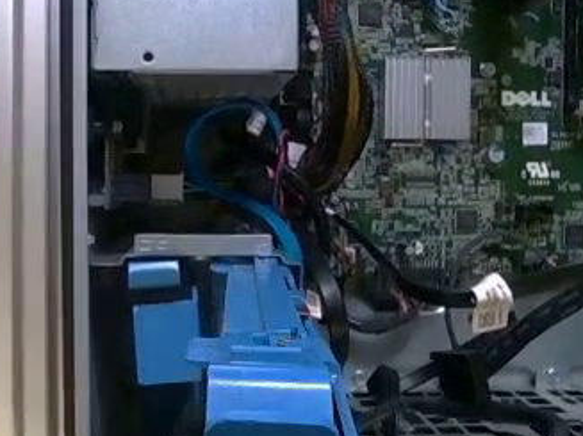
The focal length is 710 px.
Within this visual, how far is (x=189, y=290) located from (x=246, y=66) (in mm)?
73

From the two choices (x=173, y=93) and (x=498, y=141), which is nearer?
(x=173, y=93)

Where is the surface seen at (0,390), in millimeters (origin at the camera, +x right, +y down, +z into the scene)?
(-158, 94, 367)

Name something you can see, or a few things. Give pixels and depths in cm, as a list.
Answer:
- motherboard (523, 134): 37.9 cm

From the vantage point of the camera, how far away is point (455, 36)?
37.1cm

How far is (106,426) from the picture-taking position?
0.887 feet

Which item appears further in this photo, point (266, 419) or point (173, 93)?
point (173, 93)

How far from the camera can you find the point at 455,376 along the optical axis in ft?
0.655

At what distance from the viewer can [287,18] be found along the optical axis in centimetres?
21.5

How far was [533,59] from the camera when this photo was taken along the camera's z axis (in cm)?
37.8

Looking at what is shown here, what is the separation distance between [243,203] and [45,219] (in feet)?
0.465

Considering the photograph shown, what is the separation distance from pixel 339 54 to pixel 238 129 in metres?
0.051

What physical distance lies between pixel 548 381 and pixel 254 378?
1.069 ft

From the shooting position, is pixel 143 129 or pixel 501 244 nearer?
pixel 143 129

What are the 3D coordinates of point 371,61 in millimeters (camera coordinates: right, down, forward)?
(40, -80, 365)

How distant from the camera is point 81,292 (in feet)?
0.675

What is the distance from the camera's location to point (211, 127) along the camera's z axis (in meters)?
0.292

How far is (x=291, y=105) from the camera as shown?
346mm
